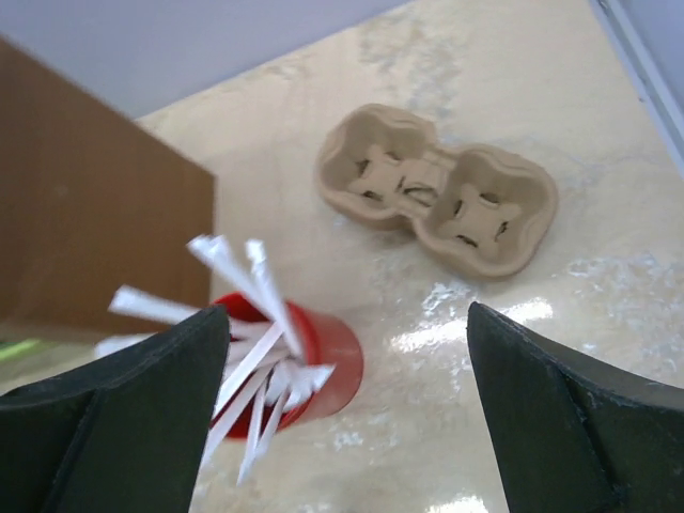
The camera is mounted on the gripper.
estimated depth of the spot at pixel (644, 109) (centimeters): 41
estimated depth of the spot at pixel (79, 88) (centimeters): 35
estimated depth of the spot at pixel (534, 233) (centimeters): 34
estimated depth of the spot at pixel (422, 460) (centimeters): 39
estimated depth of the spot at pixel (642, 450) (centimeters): 6
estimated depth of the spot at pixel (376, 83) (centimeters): 50
